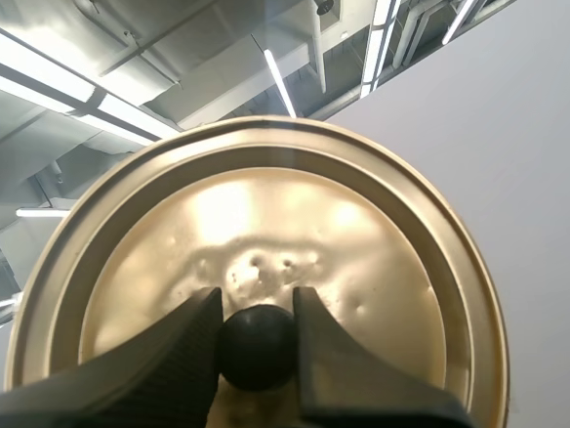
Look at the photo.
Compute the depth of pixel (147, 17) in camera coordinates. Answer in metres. Its depth is about 2.21 meters.
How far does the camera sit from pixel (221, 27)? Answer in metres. 2.50 meters.
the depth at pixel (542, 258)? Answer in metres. The camera is 0.39 meters from pixel (542, 258).
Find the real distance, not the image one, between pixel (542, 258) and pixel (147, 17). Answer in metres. The distance is about 2.43 meters.
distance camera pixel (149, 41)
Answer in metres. Looks like 2.36 meters.
